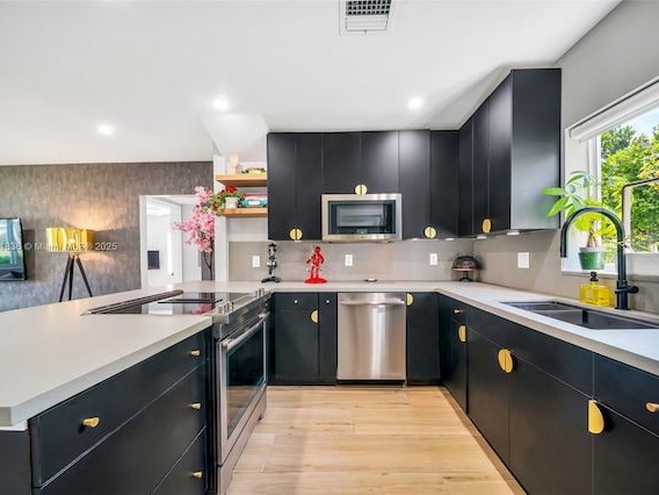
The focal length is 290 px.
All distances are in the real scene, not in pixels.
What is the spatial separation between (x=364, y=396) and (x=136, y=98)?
298 centimetres

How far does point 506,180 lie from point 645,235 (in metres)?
0.74

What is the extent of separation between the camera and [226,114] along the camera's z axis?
8.48 feet

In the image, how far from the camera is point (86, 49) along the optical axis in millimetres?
1796

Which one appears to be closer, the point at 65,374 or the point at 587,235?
the point at 65,374

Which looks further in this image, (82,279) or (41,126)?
(82,279)

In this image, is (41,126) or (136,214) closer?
(41,126)

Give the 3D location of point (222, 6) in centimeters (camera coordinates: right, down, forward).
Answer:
(-53, -119, 146)

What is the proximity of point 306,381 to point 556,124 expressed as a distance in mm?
2623

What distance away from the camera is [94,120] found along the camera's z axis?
2784 mm

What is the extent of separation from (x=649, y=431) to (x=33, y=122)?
4.53 m

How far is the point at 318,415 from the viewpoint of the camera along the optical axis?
6.82ft

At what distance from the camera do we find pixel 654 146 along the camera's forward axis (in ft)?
4.35

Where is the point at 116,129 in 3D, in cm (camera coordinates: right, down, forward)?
(-210, -116, 297)

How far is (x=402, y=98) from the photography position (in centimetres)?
223

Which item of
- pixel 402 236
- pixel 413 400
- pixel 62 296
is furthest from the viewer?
pixel 62 296

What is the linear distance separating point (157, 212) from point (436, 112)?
5.22 metres

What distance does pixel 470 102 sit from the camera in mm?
2297

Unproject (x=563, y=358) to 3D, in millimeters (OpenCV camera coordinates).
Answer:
(865, 410, 1047)

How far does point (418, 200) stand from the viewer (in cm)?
269

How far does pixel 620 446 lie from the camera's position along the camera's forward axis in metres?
0.82

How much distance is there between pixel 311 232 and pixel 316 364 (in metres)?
1.15

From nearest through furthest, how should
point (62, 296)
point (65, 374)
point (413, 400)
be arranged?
point (65, 374) < point (413, 400) < point (62, 296)
